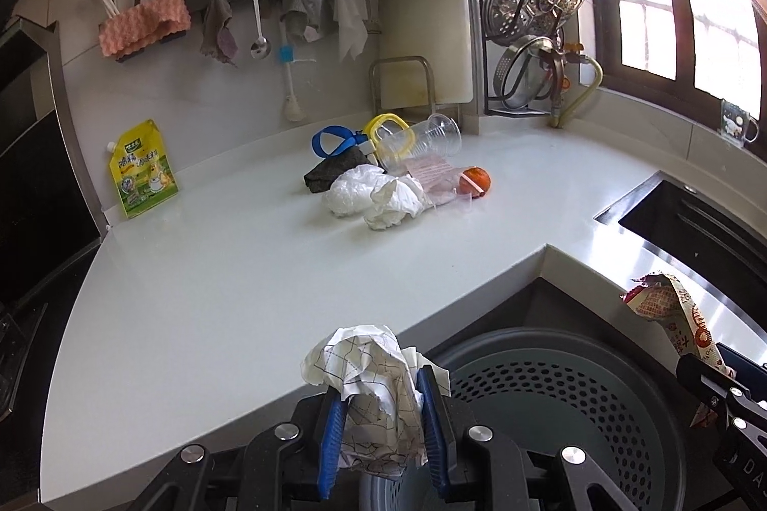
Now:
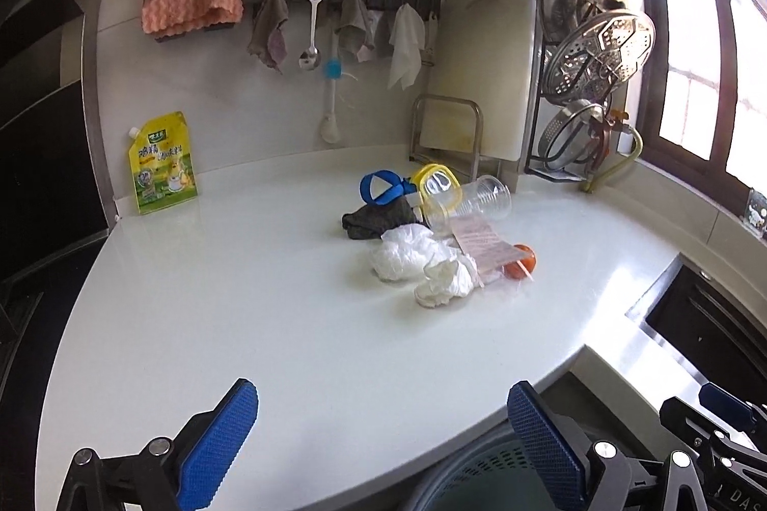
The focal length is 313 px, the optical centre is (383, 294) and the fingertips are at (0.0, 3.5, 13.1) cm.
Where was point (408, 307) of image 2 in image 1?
[362, 234]
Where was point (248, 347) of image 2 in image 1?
[221, 300]
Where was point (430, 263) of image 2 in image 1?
[374, 190]
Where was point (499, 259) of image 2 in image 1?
[450, 181]
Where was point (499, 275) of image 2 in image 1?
[453, 196]
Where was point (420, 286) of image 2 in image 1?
[368, 211]
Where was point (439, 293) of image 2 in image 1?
[384, 212]
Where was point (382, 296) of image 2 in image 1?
[338, 229]
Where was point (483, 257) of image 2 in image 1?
[434, 182]
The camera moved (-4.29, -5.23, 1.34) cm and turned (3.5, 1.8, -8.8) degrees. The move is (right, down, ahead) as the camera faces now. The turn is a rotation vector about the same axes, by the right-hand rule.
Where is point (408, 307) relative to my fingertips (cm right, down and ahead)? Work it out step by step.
Match in image 1: (362, 234)
Lens distortion: small
Corrected for the turn = (362, 234) rotated by (-3.5, -1.8, 8.8) degrees = (360, 250)
Disparity in y = 250 - 307 = -57 px
Pixels from centre = 250 - 294 = -44 px
Depth = (focal length × move down - pixels from centre × move ahead) / disparity = (313 × (-5.23) - (-44) × 1.34) / (-57) = (-1636.99 - (-58.96)) / (-57) = -1578.03 / (-57) = 27.7 cm
Right of the camera = (x - centre x) × depth / focal length = (408 - 383) × 27.7 / 313 = 2.2 cm
Down from the camera = (y - centre y) × depth / focal length = (307 - 294) × 27.7 / 313 = 1.2 cm
From the fingertips = (right, down, depth) - fingertips = (2.2, 1.2, 27.7) - (0.0, 3.5, 13.1) = (2.2, -2.3, 14.6) cm
Is that point where the fingertips would close? no
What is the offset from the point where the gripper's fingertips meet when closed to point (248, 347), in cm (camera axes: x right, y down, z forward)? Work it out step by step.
Match in image 1: (221, 300)
Lens distortion: too large to triangulate
Depth ≈ 22.3 cm
Right of the camera ≈ -10.4 cm
Down from the camera ≈ 4.1 cm
From the fingertips = (right, down, depth) - fingertips = (-10.4, 4.1, 22.3) - (0.0, 3.5, 13.1) = (-10.4, 0.6, 9.2) cm
Is that point where the fingertips would close? no
